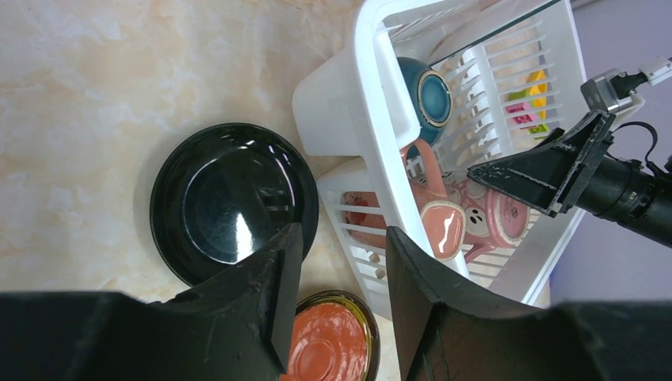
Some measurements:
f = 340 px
Prompt: Compute the distance between the fingertips and the dark plate near (x=234, y=190).
Response: 179mm.

Prompt: How much more must the gripper move forward for its fingers to be level with the dish rack near (x=349, y=97)?
Response: 124mm.

